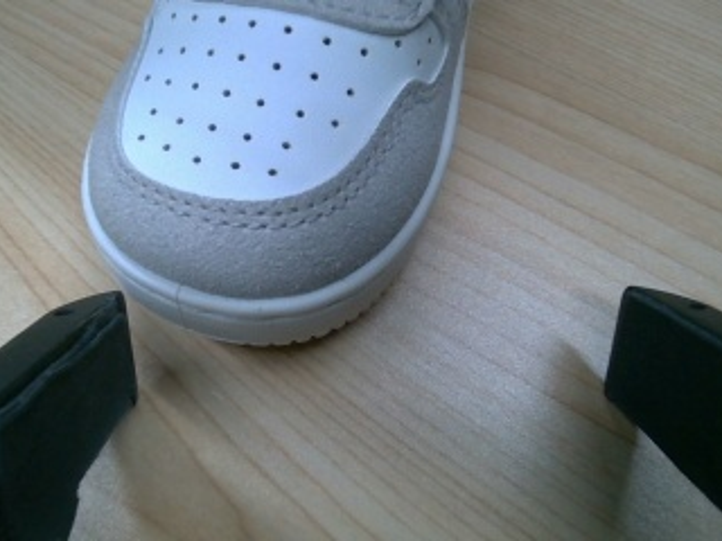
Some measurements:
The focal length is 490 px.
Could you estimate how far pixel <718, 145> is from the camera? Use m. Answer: about 0.140 metres
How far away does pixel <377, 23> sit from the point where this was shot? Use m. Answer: about 0.089 metres
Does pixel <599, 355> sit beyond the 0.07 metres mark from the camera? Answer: yes
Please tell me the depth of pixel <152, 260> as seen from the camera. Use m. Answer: about 0.083 metres
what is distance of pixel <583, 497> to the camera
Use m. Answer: about 0.098 metres
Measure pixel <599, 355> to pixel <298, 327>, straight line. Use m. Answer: about 0.067 metres
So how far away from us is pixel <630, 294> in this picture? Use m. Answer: about 0.084 metres
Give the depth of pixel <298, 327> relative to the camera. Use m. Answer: about 0.092 metres
